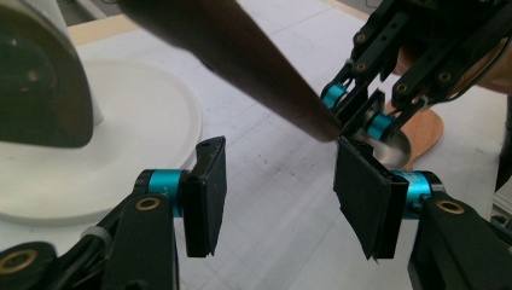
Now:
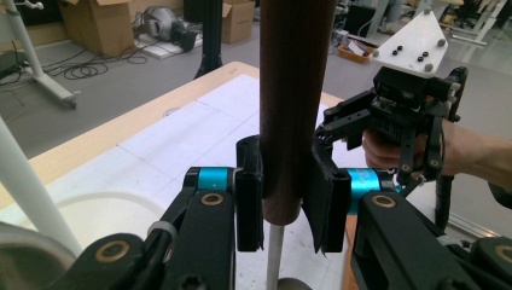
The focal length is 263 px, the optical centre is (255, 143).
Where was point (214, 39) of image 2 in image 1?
out of view
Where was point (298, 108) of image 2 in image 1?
moved
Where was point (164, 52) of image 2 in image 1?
out of view
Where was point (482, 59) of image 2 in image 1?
out of view
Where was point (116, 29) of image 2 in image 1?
out of view
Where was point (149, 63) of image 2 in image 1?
out of view
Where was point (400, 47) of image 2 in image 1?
out of view
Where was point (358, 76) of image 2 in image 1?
hidden
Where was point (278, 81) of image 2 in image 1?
moved
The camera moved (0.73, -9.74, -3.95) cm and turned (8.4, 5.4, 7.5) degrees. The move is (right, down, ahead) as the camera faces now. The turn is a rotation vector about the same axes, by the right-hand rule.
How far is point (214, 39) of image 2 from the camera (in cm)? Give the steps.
Match in image 1: out of view, so can't triangulate
Depth by eye ~ 142.3 cm
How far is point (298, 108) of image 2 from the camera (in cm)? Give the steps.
Match in image 1: it moved, so can't triangulate
Depth by eye ~ 7.8 cm
